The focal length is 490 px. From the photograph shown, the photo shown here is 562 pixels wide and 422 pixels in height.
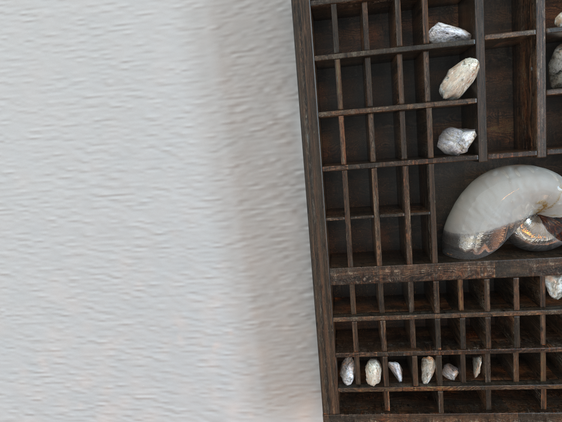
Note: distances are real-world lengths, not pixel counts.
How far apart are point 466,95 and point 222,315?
30 centimetres

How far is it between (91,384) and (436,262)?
37 cm

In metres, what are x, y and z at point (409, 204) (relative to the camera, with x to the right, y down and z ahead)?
(0.10, 0.00, 0.38)

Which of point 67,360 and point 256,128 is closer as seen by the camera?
point 256,128

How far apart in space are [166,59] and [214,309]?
0.81ft

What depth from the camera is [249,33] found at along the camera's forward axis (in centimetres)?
45

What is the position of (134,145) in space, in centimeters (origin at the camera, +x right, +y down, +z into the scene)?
(-14, -6, 48)

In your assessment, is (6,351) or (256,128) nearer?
(256,128)

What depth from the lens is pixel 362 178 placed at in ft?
1.43

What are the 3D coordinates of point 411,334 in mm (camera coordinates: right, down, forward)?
(108, 105, 403)

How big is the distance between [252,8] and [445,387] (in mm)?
374

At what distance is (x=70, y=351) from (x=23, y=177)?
0.61 ft

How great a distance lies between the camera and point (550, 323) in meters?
0.42

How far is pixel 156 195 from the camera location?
0.48 m

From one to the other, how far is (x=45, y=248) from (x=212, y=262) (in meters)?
0.18

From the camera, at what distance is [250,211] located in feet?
1.54

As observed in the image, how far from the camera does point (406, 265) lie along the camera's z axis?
391 mm

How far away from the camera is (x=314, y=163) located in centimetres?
39

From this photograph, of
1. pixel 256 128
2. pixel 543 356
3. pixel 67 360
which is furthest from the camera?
pixel 67 360

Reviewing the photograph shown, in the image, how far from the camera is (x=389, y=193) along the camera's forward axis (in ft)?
1.43

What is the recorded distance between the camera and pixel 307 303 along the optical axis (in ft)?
1.54

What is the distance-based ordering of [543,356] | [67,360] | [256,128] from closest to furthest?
[543,356] → [256,128] → [67,360]

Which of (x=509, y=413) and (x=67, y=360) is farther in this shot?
(x=67, y=360)
